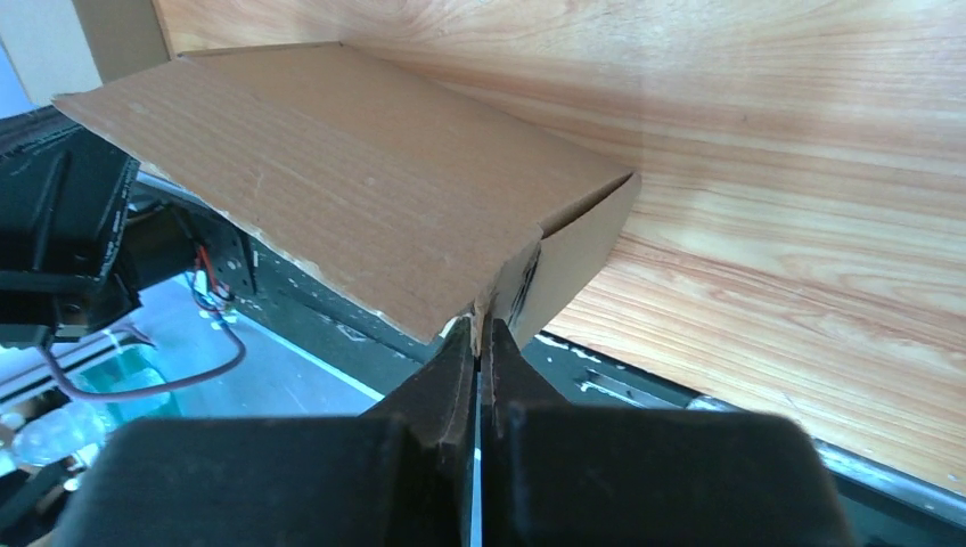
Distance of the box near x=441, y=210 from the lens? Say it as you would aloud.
Fifteen centimetres.
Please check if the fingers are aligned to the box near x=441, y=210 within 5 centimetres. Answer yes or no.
Yes.
